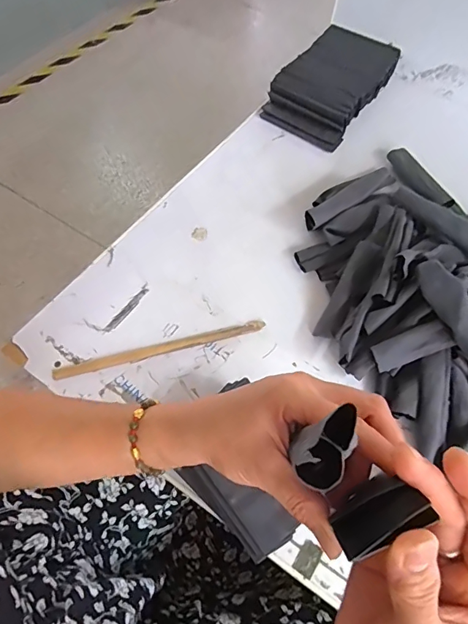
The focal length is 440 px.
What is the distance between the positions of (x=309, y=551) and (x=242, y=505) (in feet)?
0.34

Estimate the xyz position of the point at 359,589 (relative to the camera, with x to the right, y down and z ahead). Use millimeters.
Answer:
(69, 152, 243)

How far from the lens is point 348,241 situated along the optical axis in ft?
2.15

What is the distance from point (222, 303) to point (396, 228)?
10.36 inches

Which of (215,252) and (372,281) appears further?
(215,252)

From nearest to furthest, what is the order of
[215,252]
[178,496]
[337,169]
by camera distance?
[178,496]
[215,252]
[337,169]

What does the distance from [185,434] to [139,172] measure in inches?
68.05

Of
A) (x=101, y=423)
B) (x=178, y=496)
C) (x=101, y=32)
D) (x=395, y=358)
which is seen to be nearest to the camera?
(x=101, y=423)

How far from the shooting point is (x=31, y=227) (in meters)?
1.66

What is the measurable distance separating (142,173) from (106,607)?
170.0 cm

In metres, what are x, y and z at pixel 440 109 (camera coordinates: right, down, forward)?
(0.410, -0.403, 0.881)

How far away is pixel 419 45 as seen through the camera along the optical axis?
880mm

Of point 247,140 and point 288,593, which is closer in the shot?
point 288,593

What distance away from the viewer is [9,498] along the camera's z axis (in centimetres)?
45.6

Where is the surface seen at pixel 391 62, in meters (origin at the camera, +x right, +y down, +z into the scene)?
(0.299, -0.474, 0.842)

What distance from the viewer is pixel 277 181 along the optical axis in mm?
725

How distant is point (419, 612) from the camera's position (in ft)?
0.62

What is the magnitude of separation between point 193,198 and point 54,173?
128.8 cm

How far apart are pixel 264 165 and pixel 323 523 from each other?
2.033 ft

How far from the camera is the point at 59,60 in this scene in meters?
2.20

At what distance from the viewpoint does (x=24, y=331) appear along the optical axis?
1.860ft

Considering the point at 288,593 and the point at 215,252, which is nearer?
the point at 288,593

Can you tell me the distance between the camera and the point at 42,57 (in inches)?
85.16
